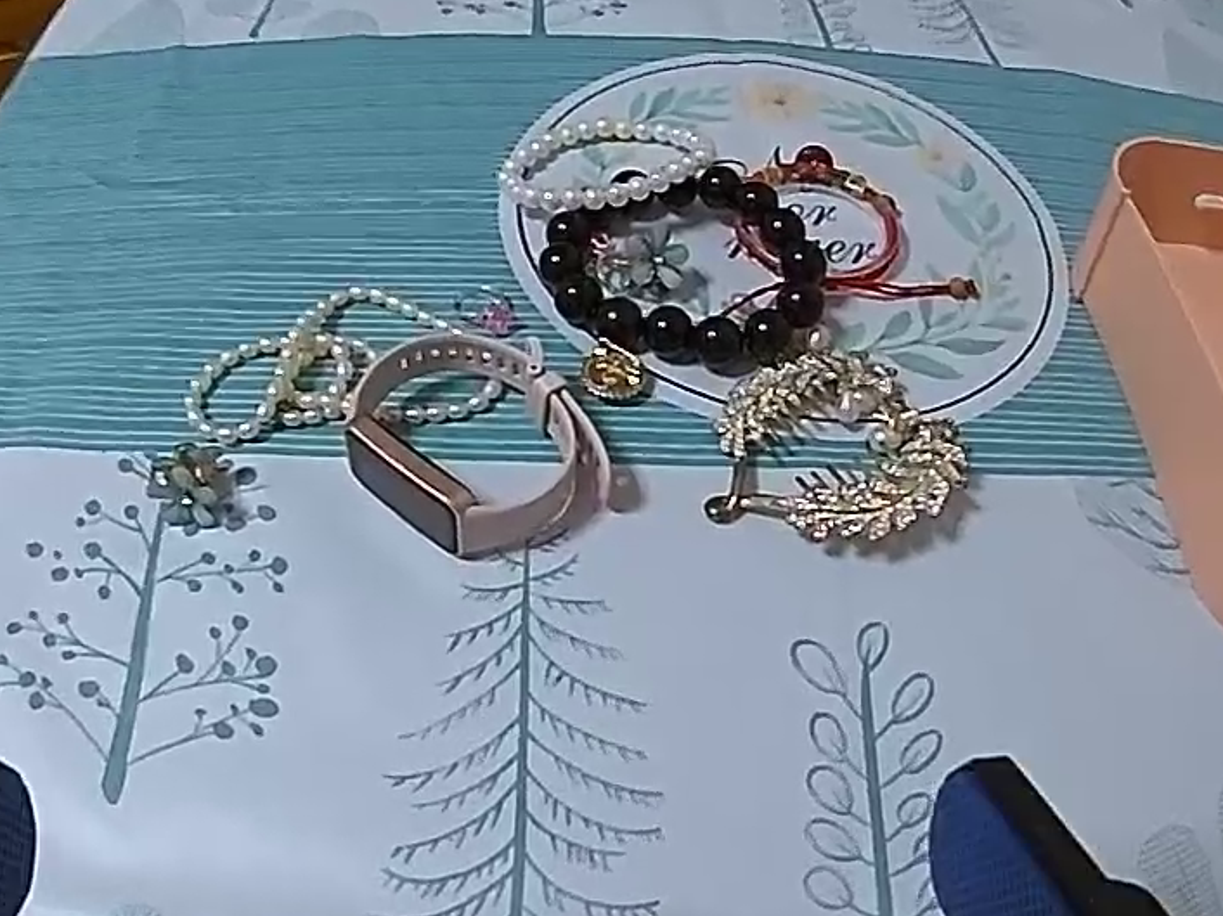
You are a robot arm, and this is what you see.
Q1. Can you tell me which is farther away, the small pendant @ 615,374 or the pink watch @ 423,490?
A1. the small pendant

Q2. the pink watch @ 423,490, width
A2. 0.058 meters

